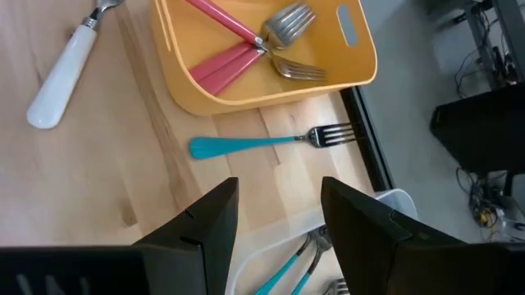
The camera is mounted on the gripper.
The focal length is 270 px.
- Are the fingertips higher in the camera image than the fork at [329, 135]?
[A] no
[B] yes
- A
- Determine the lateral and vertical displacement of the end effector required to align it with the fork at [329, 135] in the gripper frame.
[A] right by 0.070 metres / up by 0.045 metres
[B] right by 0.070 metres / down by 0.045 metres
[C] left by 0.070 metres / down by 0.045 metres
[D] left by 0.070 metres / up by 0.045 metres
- B
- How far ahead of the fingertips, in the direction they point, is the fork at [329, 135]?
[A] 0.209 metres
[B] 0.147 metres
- A
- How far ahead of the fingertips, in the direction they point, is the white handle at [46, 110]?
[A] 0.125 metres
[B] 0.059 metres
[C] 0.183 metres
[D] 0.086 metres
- D
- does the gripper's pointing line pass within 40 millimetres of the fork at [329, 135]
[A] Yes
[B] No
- B
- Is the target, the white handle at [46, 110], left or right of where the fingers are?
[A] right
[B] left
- B
